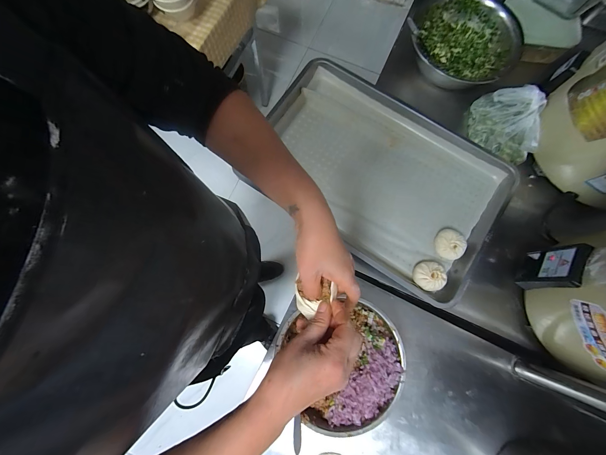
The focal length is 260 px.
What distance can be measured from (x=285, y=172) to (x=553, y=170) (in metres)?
0.729

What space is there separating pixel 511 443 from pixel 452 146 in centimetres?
66.7

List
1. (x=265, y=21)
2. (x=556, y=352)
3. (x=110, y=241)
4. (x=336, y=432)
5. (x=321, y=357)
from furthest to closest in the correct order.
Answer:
(x=265, y=21)
(x=556, y=352)
(x=336, y=432)
(x=321, y=357)
(x=110, y=241)

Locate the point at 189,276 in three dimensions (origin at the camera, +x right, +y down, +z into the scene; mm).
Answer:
(-107, 47, 248)

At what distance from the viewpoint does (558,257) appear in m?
0.504

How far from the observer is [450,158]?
0.676m

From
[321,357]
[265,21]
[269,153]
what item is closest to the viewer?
[321,357]

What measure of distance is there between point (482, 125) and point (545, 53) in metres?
0.290

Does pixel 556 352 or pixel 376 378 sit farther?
pixel 556 352

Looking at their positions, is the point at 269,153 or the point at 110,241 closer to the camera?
the point at 110,241

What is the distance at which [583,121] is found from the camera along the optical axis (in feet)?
1.728

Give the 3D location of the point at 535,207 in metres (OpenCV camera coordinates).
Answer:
(0.625, -0.055, 0.707)

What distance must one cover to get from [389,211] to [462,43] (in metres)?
0.508

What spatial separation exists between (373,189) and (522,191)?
0.407 m

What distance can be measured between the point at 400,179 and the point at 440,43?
0.381 metres

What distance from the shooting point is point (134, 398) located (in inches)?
8.56

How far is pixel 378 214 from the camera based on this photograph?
63.9cm

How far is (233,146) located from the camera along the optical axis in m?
0.319

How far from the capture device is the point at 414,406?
0.556 meters

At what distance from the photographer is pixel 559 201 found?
659 mm

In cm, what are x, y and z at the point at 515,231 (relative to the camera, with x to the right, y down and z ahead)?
(56.1, 1.2, 69.5)

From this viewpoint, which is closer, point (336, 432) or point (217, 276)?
point (217, 276)

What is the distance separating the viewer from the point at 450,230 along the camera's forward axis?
607 mm
